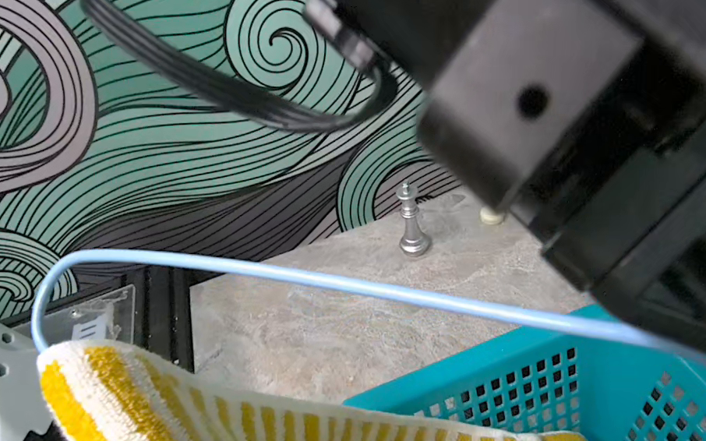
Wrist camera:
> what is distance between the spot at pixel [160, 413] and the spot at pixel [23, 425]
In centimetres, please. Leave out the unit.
22
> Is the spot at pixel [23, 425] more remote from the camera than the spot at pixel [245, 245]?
no
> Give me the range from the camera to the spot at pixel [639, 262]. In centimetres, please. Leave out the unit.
7
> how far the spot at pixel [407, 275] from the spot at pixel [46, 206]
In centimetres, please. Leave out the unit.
39
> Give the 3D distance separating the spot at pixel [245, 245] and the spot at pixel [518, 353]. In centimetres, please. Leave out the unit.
41
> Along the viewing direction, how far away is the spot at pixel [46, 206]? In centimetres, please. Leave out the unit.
56
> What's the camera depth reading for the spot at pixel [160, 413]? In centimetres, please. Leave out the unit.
12
